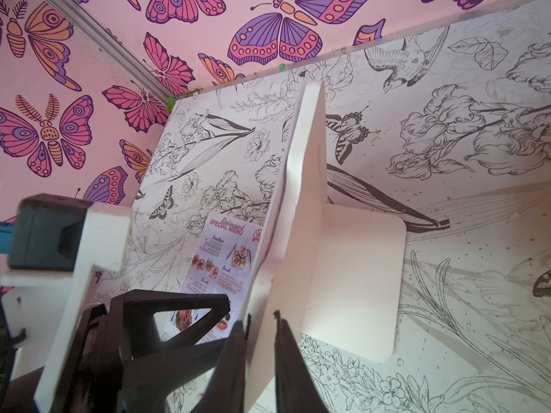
The camera is separated from the spot at pixel (406, 68) by 35.3 centimetres.
Along the camera's viewing axis, the spot at pixel (342, 276) is 29.3 centimetres out.
Comparing the spot at pixel (194, 201) with the spot at pixel (479, 343), the nearer to the camera is the spot at pixel (479, 343).
The camera depth at the spot at pixel (444, 295) is 24.6 centimetres.
A straight line from the spot at pixel (444, 295) to the spot at pixel (194, 201) would be 41.7 centimetres long.
The distance between the lens and the spot at pixel (488, 15) is 32.5 centimetres.
In this image, the depth of the spot at pixel (19, 134) is roughly 45.1 centimetres.
The straight-line distance between the spot at pixel (406, 68) and the spot at pixel (19, 134) is 74.4 centimetres.
